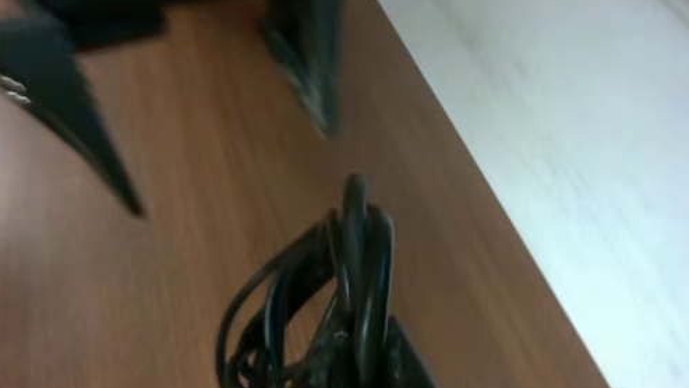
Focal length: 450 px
1. Which lies at a shorter distance from the camera: the spot at pixel (63, 117) or the spot at pixel (186, 64)?
spot at pixel (63, 117)
2. I want to know how far the spot at pixel (572, 254) is from the camera. Use inches.
25.2
3. Checking: how far is the spot at pixel (646, 150) from my camera right now? Use inches.
21.2
4. How far apart, point to point, are the spot at pixel (352, 339) and the spot at pixel (186, 64)? Use inches.
26.4
5. the camera and the spot at pixel (575, 355) less than 10 inches apart? (Y/N)
N
6. Is it the case that the spot at pixel (364, 76) is closer to the camera than the spot at pixel (352, 339)? (Y/N)
N
7. what's the real distance the spot at pixel (646, 150) to the spot at pixel (575, 355)
Use inches.
11.7
